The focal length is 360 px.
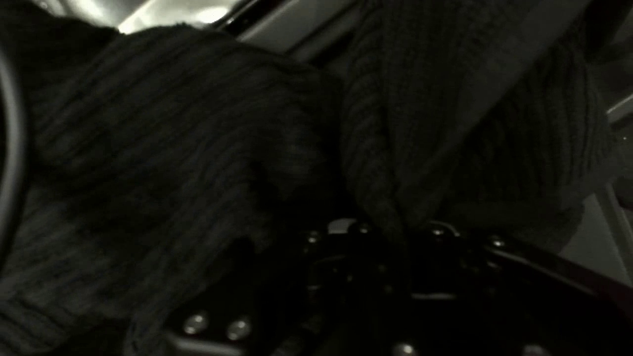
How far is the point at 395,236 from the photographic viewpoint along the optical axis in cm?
12.4

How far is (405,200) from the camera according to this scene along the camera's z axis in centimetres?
12.9

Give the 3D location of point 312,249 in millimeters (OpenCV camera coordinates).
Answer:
(-1, 23, 113)

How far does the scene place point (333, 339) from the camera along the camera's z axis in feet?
0.268

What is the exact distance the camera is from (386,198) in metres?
0.129

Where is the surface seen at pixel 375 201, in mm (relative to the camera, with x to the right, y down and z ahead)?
(21, 9, 130)

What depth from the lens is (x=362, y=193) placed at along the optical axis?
0.440 feet

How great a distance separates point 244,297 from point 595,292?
9.2 centimetres

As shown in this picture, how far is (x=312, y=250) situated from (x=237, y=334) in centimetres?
3.6

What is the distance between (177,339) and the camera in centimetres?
7.7

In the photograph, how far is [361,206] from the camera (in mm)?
136

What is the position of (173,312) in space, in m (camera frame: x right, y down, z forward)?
(-0.034, 0.032, 0.086)

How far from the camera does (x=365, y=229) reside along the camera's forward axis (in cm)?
12.7

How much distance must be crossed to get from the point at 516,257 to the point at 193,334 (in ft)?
0.312

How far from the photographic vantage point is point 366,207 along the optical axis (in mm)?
133

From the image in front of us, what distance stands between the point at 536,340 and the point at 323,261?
6.1 cm
